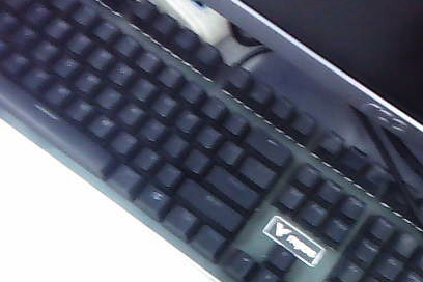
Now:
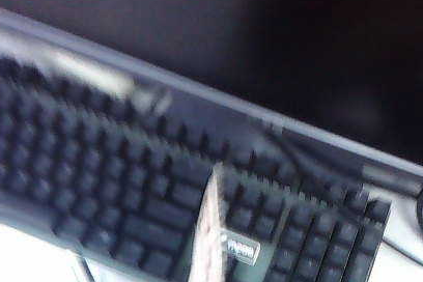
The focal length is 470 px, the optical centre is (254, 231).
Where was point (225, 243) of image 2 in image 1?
[286, 237]
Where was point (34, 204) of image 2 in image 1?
[89, 141]
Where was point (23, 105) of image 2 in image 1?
[103, 25]
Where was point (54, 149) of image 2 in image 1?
[125, 84]
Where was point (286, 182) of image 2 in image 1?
[369, 188]
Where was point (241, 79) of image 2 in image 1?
[374, 56]
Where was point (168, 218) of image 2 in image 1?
[231, 193]
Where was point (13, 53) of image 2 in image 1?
out of view
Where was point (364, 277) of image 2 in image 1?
out of view
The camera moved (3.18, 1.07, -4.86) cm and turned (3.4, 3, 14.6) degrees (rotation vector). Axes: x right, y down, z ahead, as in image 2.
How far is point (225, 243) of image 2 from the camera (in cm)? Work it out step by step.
In image 1: (286, 237)
Lens distortion: small
Without the rotation = (286, 237) rotated by (-3.4, -3, -14.6) degrees = (266, 259)
Parallax in x = 266 - 225 = 41 px
Pixels from centre = 266 - 254 = 12 px
Depth = (focal length × move right - pixels from centre × move ahead) / parallax = (470 × 3.18 - 12 × (-4.86)) / 41 = (1494.6 - (-58.32)) / 41 = 1552.92 / 41 = 37.9 cm
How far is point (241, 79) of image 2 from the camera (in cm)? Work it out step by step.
In image 1: (374, 56)
Lens distortion: small
Without the rotation = (374, 56) rotated by (-3.4, -3, -14.6) degrees = (303, 68)
Parallax in x = 303 - 241 = 62 px
Pixels from centre = 303 - 254 = 49 px
Depth = (focal length × move right - pixels from centre × move ahead) / parallax = (470 × 3.18 - 49 × (-4.86)) / 62 = (1494.6 - (-238.14)) / 62 = 1732.74 / 62 = 27.9 cm
